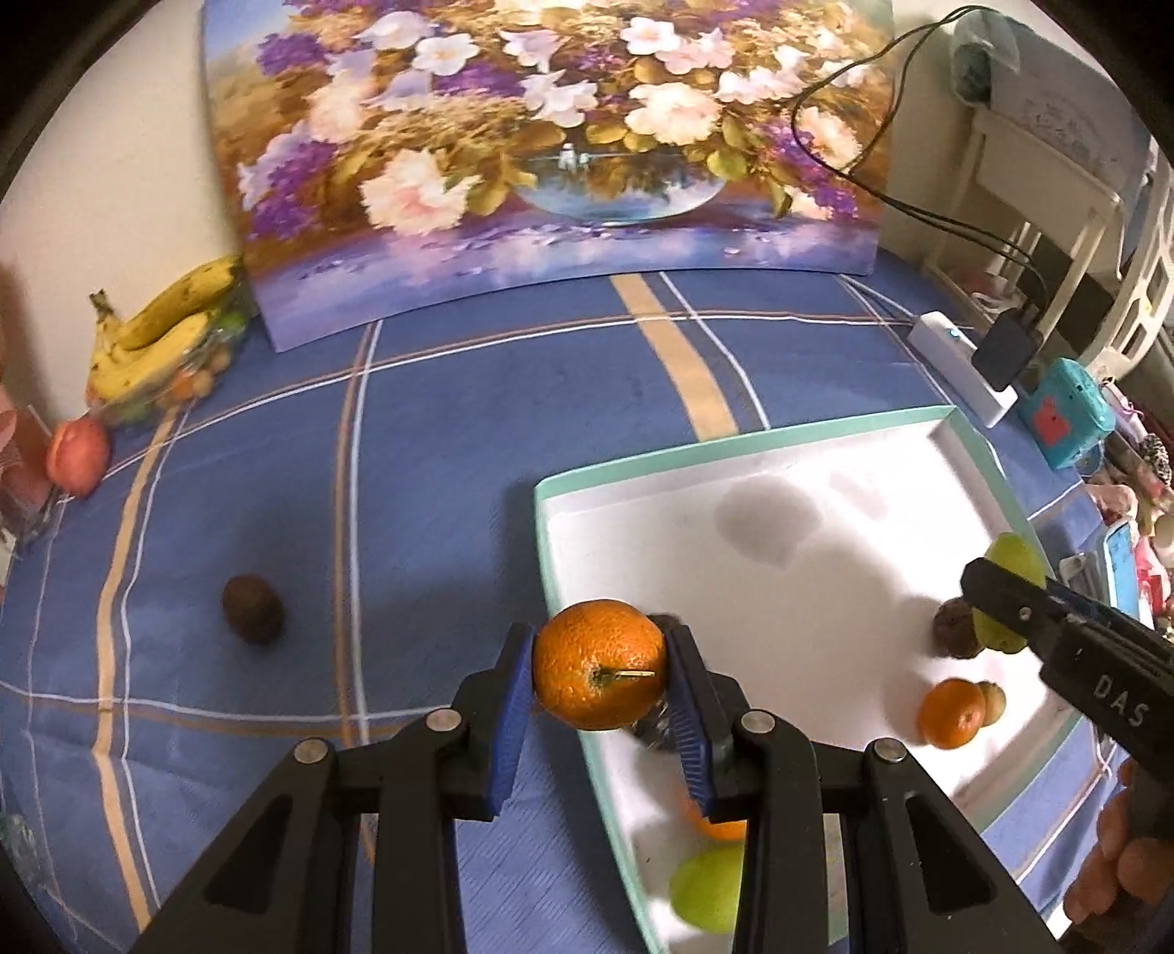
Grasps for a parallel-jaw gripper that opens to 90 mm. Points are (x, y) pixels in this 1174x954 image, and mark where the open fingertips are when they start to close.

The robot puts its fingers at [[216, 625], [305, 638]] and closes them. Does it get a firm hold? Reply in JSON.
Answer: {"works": true}

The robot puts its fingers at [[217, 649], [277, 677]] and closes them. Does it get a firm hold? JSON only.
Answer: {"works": false, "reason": "misses"}

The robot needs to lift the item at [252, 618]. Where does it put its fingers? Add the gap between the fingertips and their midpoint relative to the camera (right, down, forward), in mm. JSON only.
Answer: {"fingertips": [[242, 660], [280, 567]], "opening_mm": 54, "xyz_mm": [-170, 50, 181]}

